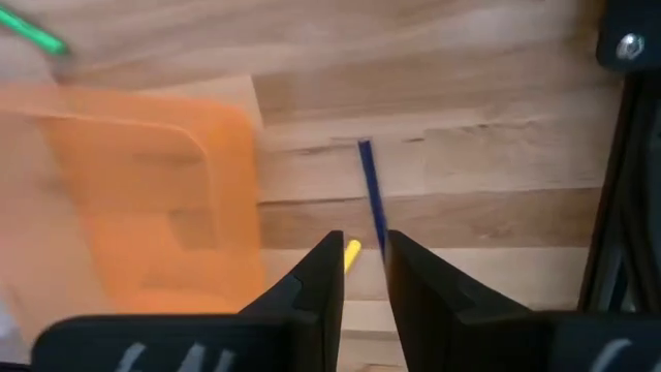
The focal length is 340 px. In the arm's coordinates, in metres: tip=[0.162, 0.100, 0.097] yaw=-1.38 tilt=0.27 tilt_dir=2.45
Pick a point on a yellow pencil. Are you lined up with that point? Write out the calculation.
Yellow pencil: pixel (352, 251)
Where the gripper would land: (394, 125)
Error right in the image ≈ -0.022 m
Error up in the image ≈ -0.097 m
Image right, in the arm's axes = (cos(yaw), sin(yaw)) = (cos(-1.38), sin(-1.38)) = (0.190, -0.982)
Image up, in the arm's axes = (-sin(yaw), cos(yaw)) = (0.982, 0.190)
Move = error right × image right + error up × image up = -0.022 × (0.190, -0.982) + (-0.097) × (0.982, 0.190) = (-0.099, 0.003) m
Target = tip + move = (0.162, 0.100) + (-0.099, 0.003) = (0.063, 0.103) m
Distance to move = √((-0.099)² + 0.003²) = 0.099 m
Lined up (within 0.02 m)? 0.099 ≥ 0.02, so no
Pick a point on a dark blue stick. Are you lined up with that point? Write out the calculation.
Dark blue stick: pixel (364, 144)
Where the gripper would land: (394, 125)
Error right in the image ≈ -0.018 m
Error up in the image ≈ -0.013 m
Image right, in the arm's axes = (cos(yaw), sin(yaw)) = (cos(-1.38), sin(-1.38)) = (0.190, -0.982)
Image up, in the arm's axes = (-sin(yaw), cos(yaw)) = (0.982, 0.190)
Move = error right × image right + error up × image up = -0.018 × (0.190, -0.982) + (-0.013) × (0.982, 0.190) = (-0.016, 0.015) m
Target = tip + move = (0.162, 0.100) + (-0.016, 0.015) = (0.146, 0.115) m
Distance to move = √((-0.016)² + 0.015²) = 0.022 m
Lined up (within 0.02 m)? 0.022 ≥ 0.02, so no
